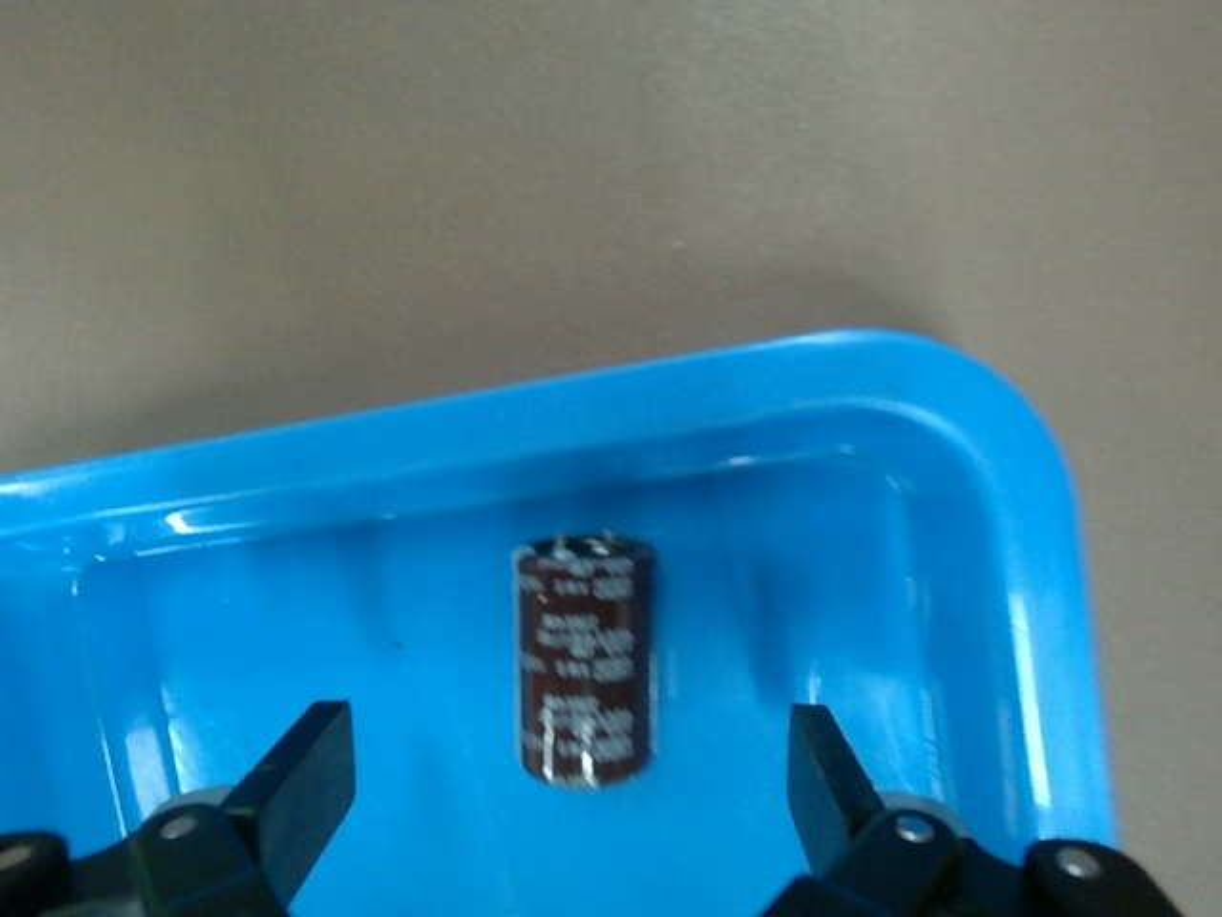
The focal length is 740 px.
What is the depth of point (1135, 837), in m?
0.154
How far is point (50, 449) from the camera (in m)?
0.200
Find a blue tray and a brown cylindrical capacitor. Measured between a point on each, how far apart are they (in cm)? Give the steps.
Blue tray: at (850, 497), depth: about 15.7 cm
Brown cylindrical capacitor: at (583, 587), depth: about 14.2 cm
Offset across the image: about 5.8 cm
Depth offset = 15.7 - 14.2 = 1.5 cm
Straight-line distance = sqrt(offset across the image^2 + depth offset^2) = sqrt(5.8^2 + 1.5^2) = 6.0 cm
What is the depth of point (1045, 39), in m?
0.144
